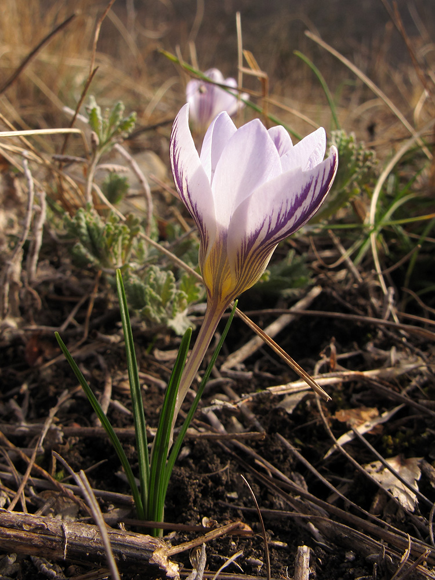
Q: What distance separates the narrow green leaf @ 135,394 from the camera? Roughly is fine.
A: About 7 inches
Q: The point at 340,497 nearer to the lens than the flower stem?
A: Nope
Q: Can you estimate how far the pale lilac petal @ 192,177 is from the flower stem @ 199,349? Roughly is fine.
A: About 2 inches
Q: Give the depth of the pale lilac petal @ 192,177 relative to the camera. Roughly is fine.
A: About 6 inches
